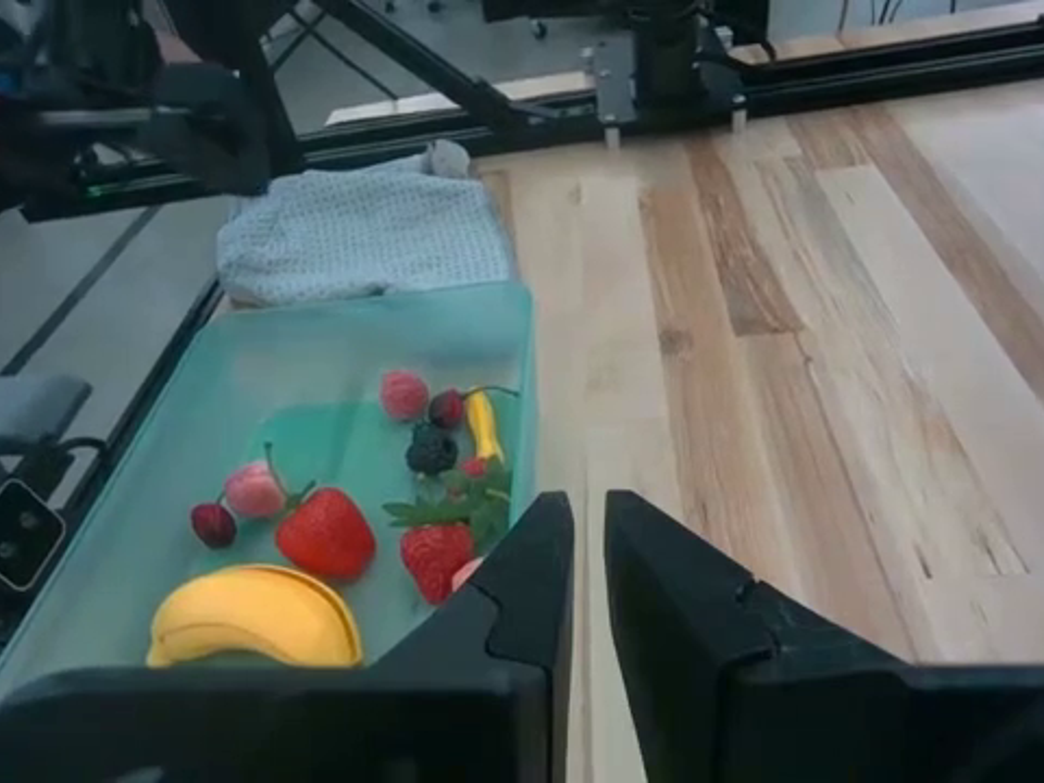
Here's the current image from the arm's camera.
The container at [279, 373] or the red strawberry at [327, 542]: which one is nearer the camera? Answer in a sentence. Between the container at [279, 373] and the red strawberry at [327, 542], the lens is nearest to the red strawberry.
Tell me how far it is between the container at [279, 373] and the banana at [264, 610]. Answer in a sentence. In the real scene, the container at [279, 373] and the banana at [264, 610] are separated by 0.166m, point to point.
how wide would u say the red strawberry at [327, 542] is
Answer in a sentence. The width of the red strawberry at [327, 542] is 0.041m.
How far is the banana at [264, 610] from where the picture was taken? Answer in a sentence. In camera coordinates, the banana at [264, 610] has a depth of 0.291m.
Need the banana at [264, 610]'s length. Answer in a sentence. From one end to the other, the banana at [264, 610] is roughly 0.083m.
